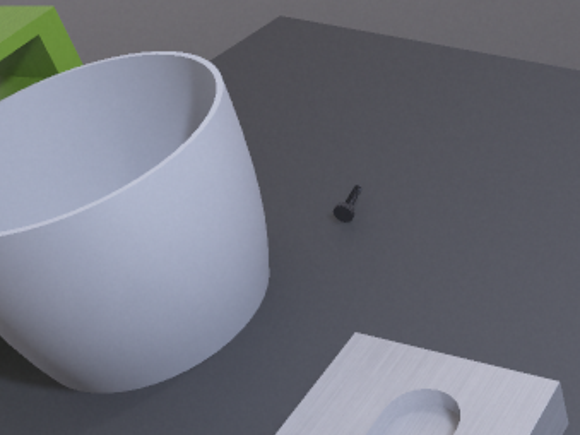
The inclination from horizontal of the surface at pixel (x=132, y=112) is 87 deg.
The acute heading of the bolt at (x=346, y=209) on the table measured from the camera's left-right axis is 65 deg.
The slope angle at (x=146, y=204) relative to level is 90 deg.
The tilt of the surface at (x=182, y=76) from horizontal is 90 deg.
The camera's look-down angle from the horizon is 32 deg.
